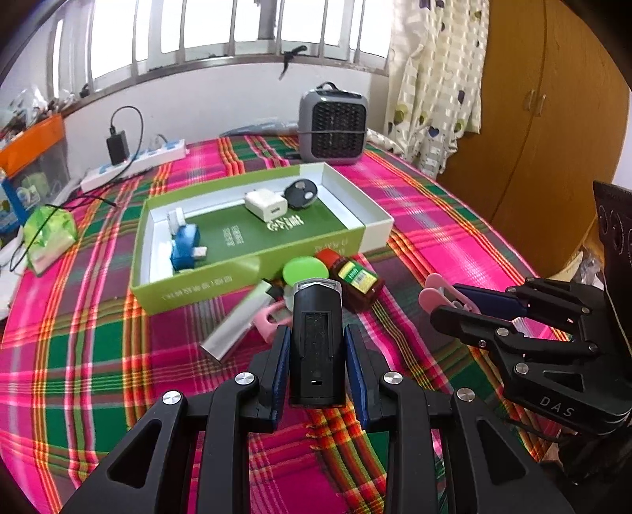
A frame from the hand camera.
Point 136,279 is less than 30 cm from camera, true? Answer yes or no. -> Yes.
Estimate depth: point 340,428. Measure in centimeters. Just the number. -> 12.8
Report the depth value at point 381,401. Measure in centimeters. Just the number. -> 7.0
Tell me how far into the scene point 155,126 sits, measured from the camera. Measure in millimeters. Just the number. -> 476
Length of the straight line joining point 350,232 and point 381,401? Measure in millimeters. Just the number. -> 157
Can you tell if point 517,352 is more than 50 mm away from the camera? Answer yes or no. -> Yes.
